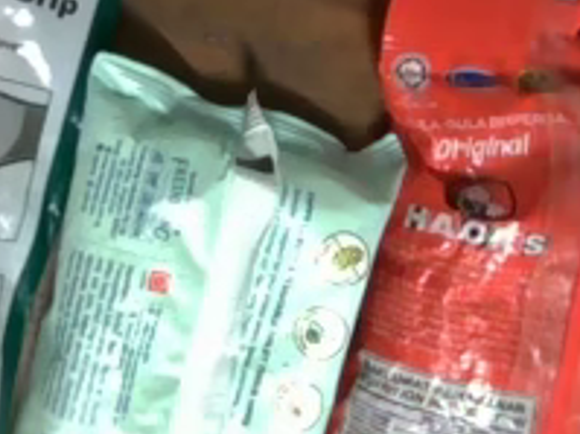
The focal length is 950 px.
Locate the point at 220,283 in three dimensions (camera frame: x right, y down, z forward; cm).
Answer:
(-1.7, 1.5, 22.8)

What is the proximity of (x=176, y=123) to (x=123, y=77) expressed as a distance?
1.7 cm

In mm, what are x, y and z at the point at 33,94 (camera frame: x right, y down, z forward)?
(-63, -30, 223)

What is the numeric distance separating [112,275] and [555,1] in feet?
0.420

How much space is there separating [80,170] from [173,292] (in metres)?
0.036

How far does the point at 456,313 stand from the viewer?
0.235 metres

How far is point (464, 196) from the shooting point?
0.766ft

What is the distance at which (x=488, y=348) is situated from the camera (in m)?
0.236

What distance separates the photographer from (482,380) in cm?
23.8

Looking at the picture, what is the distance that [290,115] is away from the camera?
9.47 inches

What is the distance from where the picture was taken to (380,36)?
252 mm

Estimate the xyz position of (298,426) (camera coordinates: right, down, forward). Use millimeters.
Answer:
(1, 50, 239)

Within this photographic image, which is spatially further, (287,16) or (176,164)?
(287,16)

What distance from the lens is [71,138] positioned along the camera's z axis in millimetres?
230

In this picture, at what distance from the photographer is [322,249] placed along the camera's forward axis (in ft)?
0.753

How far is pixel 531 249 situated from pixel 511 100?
3.6 centimetres

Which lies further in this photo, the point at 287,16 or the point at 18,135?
the point at 287,16

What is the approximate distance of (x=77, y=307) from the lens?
0.225m

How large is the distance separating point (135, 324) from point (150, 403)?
20 mm

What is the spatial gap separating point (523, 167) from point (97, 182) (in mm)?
102
